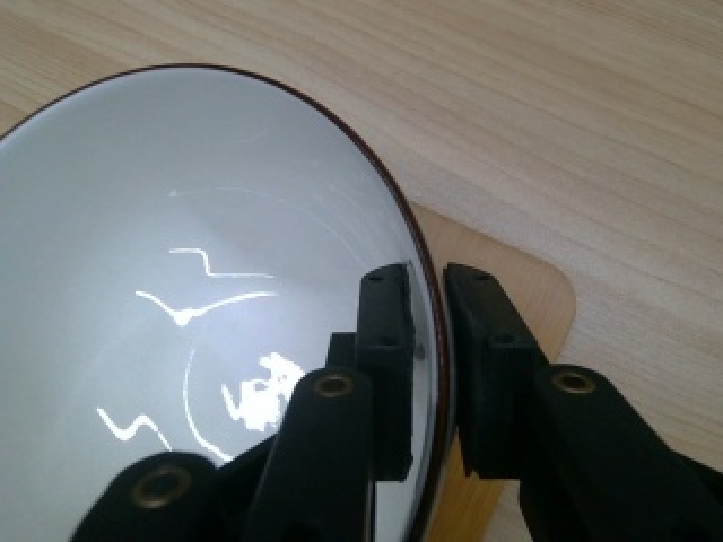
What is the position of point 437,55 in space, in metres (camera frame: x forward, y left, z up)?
(0.178, -0.028, 0.079)

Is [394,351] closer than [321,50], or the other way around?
[394,351]

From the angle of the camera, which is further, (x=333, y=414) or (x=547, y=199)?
(x=547, y=199)

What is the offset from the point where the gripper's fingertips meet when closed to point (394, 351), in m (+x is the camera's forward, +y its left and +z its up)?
(-0.038, 0.009, -0.006)

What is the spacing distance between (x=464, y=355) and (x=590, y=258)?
0.317 ft

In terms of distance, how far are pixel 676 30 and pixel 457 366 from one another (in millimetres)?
171

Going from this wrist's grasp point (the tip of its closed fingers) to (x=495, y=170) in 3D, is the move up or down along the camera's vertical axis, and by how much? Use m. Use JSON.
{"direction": "up", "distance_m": 0.041}

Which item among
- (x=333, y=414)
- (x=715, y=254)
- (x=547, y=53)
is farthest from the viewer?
(x=547, y=53)

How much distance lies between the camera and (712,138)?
0.164 metres

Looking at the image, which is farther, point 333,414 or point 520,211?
point 520,211

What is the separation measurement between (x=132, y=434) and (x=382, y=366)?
4.22 inches

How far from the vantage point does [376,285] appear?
0.311 ft

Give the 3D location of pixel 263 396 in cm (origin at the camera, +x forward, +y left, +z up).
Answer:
(14.1, 2.8, -3.6)

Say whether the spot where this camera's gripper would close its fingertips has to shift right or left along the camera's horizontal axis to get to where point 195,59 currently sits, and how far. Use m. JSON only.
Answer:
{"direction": "left", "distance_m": 0.076}

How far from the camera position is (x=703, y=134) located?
164mm

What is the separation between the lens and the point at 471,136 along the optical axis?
0.557ft

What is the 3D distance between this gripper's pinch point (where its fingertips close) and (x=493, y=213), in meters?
0.064

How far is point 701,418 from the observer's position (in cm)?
14.3

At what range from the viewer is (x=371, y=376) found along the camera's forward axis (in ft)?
0.243

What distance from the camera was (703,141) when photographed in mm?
164

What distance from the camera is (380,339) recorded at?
7.6 centimetres

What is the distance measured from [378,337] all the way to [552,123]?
0.129 m

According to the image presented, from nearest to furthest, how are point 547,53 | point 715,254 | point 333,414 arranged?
point 333,414
point 715,254
point 547,53

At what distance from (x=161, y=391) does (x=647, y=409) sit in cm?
14.7

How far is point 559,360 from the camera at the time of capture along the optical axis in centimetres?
15.0

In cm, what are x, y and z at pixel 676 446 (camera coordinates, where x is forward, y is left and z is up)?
(14.2, -9.4, -5.2)

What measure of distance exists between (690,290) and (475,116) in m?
0.091
